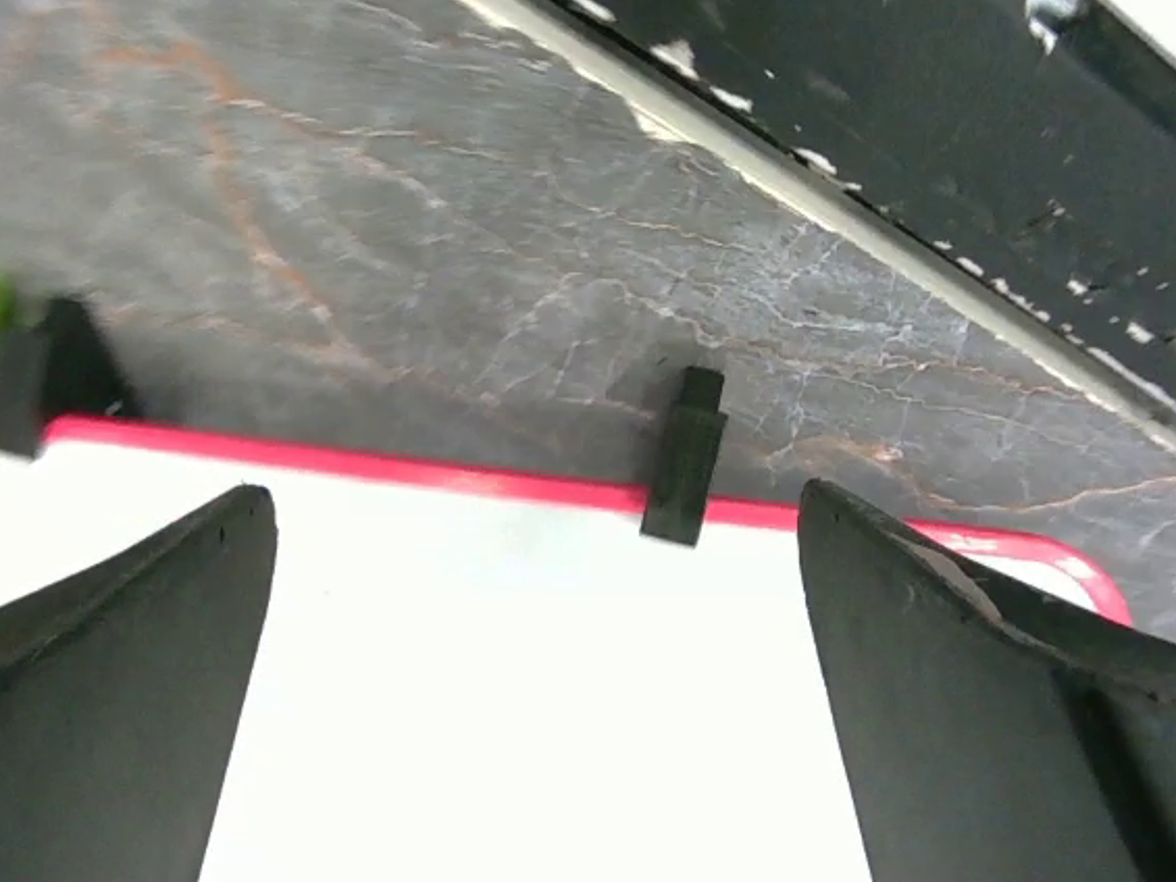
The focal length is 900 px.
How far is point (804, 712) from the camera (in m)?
0.23
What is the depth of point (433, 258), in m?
0.20
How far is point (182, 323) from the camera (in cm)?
22.0
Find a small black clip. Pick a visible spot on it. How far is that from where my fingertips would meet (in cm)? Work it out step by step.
Where the fingertips would meet: at (532, 498), depth ≈ 14.9 cm
Small black clip: at (694, 433), depth ≈ 19.7 cm
Forward = object depth - fingertip depth = 19.7 - 14.9 = 4.8 cm
Right of the fingertips ≈ 3.5 cm
Down from the fingertips ≈ -0.8 cm
Straight-line distance = √(forward² + right² + down²) = √(4.8² + 3.5² + (-0.8)²) = 6.0 cm
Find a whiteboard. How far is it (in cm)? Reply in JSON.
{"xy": [540, 710], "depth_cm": 24.2}
